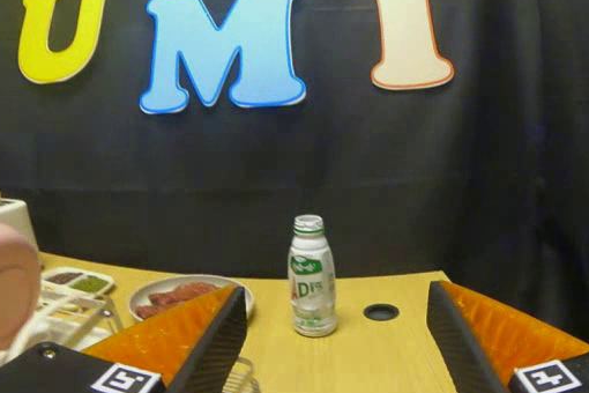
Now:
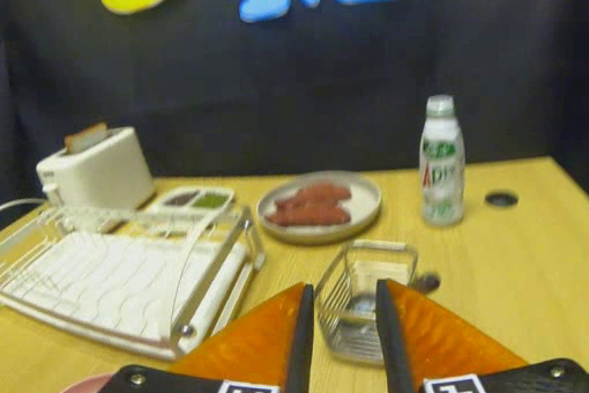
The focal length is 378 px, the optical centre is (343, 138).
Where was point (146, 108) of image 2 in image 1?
[42, 183]
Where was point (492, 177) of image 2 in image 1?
[374, 290]
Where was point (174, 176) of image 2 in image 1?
[61, 255]
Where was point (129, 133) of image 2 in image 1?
[21, 205]
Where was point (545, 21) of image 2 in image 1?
[443, 131]
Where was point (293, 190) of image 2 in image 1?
[170, 287]
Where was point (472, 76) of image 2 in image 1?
[361, 189]
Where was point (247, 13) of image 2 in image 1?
[147, 104]
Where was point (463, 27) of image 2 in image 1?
[355, 135]
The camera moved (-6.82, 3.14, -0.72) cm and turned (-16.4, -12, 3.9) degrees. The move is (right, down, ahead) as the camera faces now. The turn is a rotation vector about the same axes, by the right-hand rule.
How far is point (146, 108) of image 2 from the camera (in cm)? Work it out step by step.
Match in image 1: (42, 183)
Lens distortion: too large to triangulate
Depth ~ 80.9 cm
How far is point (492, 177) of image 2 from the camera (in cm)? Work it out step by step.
Match in image 1: (374, 290)
Lens distortion: too large to triangulate
Depth ~ 68.0 cm
